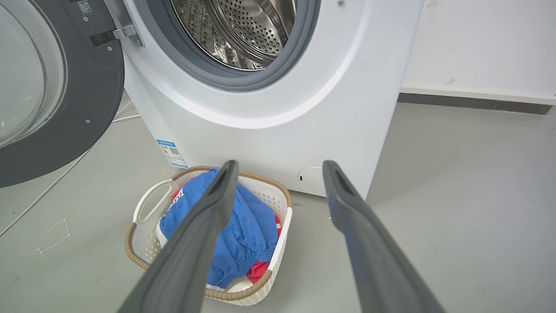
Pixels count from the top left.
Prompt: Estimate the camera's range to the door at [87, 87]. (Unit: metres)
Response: 0.403 m.

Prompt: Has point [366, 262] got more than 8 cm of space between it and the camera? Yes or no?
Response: No.

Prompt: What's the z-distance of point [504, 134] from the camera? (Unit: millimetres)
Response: 711 mm, roughly.

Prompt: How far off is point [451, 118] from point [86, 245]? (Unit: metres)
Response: Best guess: 1.278 m.

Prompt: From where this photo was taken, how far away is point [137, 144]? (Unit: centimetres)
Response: Approximately 89.8 cm.

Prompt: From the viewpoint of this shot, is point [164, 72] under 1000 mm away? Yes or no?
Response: Yes.

